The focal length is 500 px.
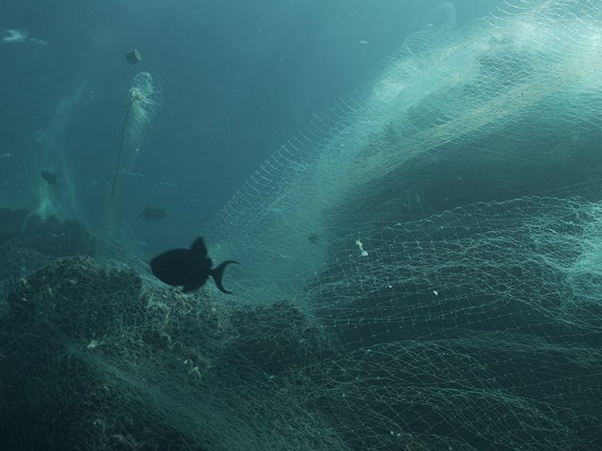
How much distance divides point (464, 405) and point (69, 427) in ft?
13.2

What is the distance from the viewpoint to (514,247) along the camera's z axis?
526cm

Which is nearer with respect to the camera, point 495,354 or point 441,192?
point 495,354

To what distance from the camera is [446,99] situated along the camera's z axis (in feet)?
23.1

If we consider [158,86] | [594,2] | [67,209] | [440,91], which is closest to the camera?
[594,2]

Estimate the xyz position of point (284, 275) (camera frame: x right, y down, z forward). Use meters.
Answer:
(-0.22, 0.75, 7.67)

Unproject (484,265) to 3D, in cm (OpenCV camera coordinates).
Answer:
(200, 44, 533)

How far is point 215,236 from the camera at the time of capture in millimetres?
8949

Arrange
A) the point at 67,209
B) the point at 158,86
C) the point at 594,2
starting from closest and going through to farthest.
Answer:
the point at 594,2 < the point at 158,86 < the point at 67,209

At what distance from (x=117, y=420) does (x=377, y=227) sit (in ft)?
13.9

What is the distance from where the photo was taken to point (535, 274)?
5.21m

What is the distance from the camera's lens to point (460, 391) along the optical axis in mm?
4918

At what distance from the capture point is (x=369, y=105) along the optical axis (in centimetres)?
797

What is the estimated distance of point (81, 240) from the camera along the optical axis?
13791mm

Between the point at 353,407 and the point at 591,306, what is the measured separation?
8.99 feet

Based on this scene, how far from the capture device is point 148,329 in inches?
242

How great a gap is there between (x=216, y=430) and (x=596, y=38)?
6476mm

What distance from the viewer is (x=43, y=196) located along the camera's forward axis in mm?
19338

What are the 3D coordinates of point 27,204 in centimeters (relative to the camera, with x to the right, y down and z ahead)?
(-1075, -82, 2097)

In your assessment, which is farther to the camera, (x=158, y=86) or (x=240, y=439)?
(x=158, y=86)

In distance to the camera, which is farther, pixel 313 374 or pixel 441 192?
pixel 441 192

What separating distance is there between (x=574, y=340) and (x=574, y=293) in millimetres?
543

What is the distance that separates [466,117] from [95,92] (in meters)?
13.0
